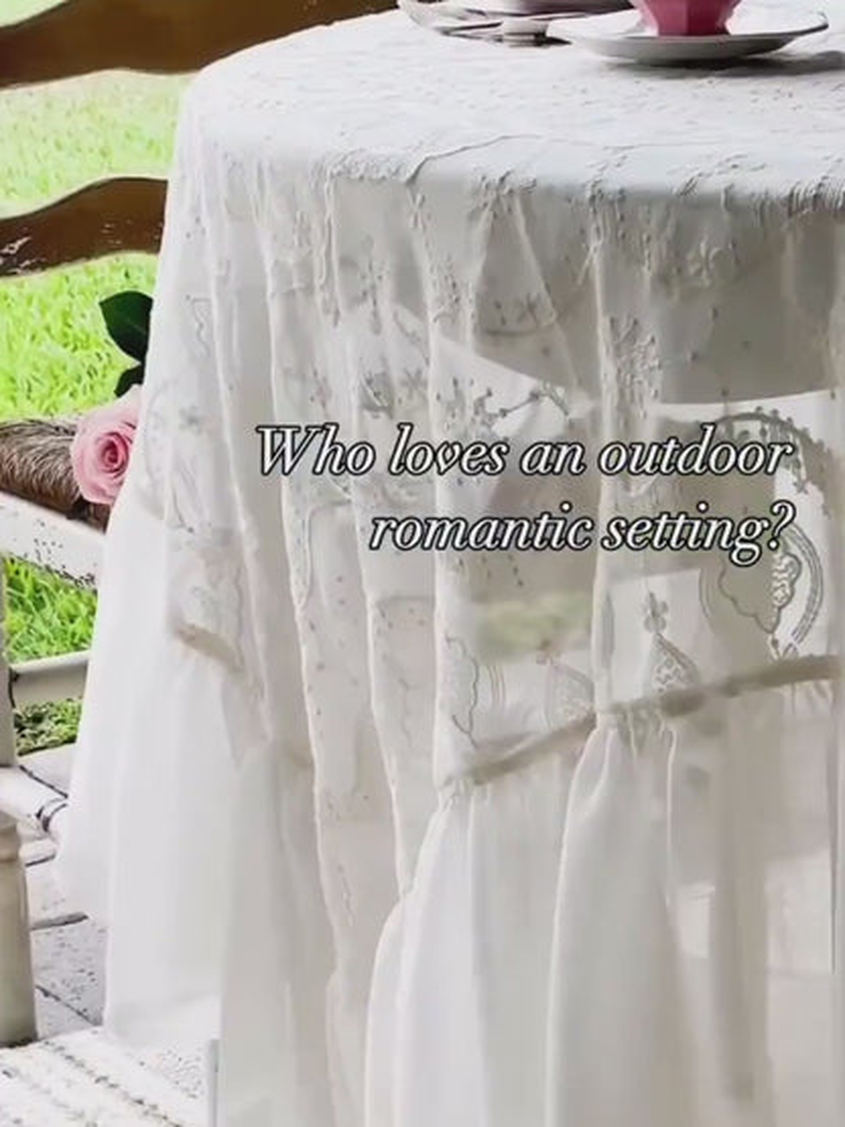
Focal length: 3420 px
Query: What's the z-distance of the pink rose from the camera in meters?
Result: 2.19 m.
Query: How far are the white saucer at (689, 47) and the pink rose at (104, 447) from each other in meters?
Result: 0.54 m.
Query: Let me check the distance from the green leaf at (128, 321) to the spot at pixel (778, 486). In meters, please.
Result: 0.81 m.
